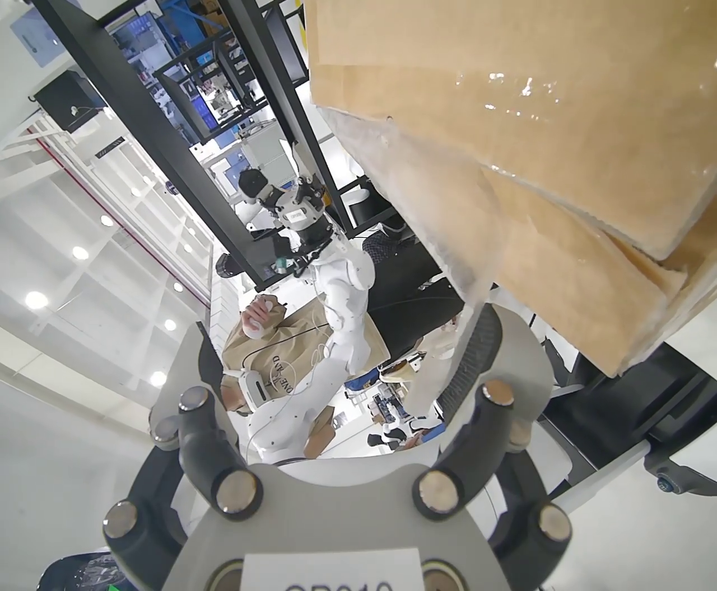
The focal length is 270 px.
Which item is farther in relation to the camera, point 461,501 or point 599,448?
point 599,448

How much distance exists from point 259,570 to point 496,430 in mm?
61

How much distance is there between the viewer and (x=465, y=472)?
63 mm

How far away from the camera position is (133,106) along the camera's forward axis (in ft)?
1.840

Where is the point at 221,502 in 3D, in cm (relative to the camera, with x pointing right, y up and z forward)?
(-2.7, -4.2, 5.4)

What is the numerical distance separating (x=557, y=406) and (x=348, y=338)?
53.0 cm

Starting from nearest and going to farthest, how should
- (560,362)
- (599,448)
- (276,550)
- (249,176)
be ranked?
1. (276,550)
2. (249,176)
3. (599,448)
4. (560,362)

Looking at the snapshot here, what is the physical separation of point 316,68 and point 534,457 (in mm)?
613

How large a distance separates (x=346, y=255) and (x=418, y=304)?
486 mm

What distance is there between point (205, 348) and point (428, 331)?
3.039 ft

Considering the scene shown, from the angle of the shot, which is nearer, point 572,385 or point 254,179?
point 254,179

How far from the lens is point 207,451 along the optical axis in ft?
0.213

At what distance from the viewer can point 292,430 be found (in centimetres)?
54.9

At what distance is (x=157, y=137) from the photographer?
23.53 inches

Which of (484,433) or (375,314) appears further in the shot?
(375,314)

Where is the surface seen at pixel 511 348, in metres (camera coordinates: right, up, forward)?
(0.050, -0.016, 0.083)

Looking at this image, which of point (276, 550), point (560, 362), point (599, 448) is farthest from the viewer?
point (560, 362)

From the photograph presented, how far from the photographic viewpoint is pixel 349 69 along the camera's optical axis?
0.168m

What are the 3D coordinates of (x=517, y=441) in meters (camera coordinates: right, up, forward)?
(0.047, -0.041, 0.075)

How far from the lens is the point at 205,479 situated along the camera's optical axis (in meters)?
0.061

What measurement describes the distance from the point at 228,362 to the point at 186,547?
0.960 meters

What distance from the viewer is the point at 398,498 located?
5.8 cm

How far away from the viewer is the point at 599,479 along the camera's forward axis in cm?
43.4
